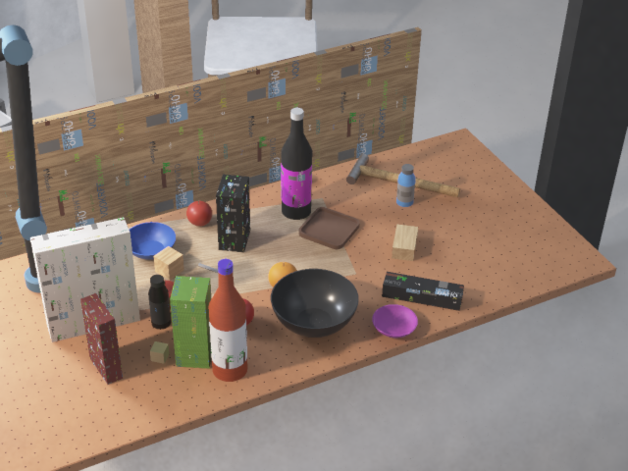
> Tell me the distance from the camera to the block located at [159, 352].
It's about 2.36 metres away.
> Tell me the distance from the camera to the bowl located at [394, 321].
It's about 2.49 metres away.
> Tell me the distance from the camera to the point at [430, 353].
It's about 3.68 metres away.
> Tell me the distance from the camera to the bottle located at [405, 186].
It's about 2.78 metres away.
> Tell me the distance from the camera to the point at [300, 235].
It's about 2.72 metres away.
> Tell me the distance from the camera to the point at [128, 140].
It's about 2.95 metres away.
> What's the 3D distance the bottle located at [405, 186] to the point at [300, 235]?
They're about 0.30 metres apart.
